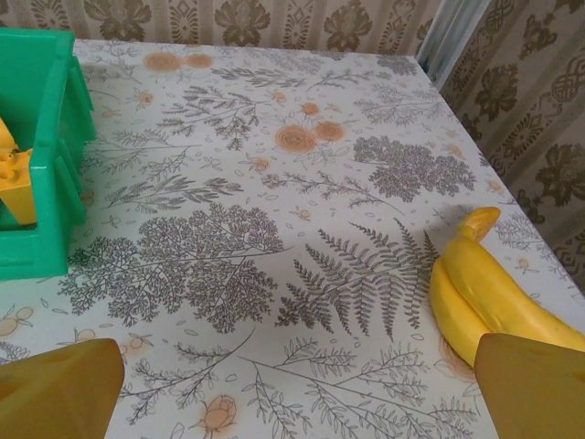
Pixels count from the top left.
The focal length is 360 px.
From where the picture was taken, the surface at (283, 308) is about 10 inches away.
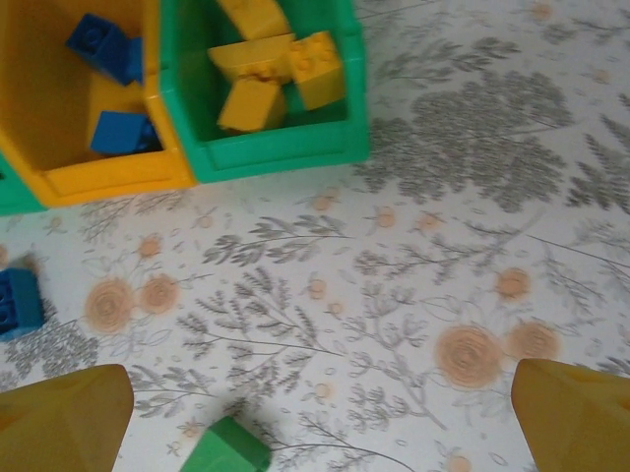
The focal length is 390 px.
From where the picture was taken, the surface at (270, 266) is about 11 inches away.
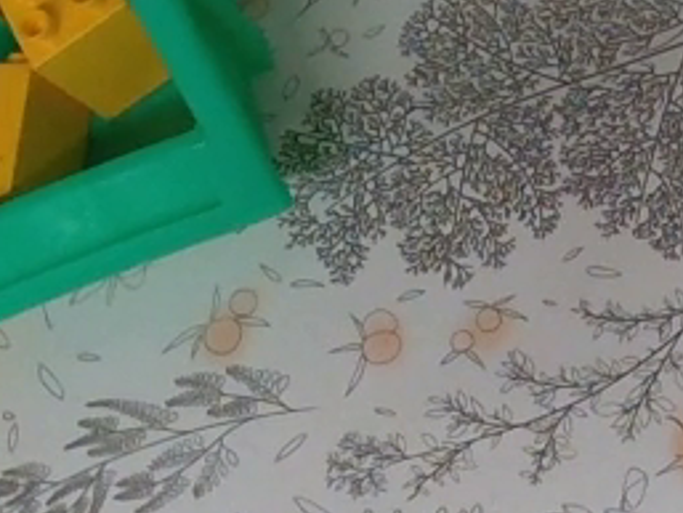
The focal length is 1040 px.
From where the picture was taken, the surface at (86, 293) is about 13 inches away.
